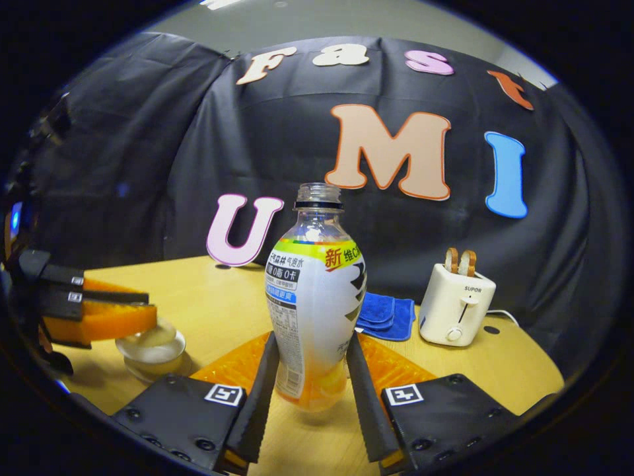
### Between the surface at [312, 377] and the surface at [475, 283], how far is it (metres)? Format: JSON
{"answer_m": 0.349}

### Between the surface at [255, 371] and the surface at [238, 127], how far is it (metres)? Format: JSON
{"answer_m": 0.973}

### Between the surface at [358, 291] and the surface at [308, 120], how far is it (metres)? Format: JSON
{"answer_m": 0.737}

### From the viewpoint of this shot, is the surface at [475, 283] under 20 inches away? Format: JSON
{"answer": true}

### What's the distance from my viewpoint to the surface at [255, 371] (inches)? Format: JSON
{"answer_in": 3.2}

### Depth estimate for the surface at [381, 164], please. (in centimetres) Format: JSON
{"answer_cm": 57.4}

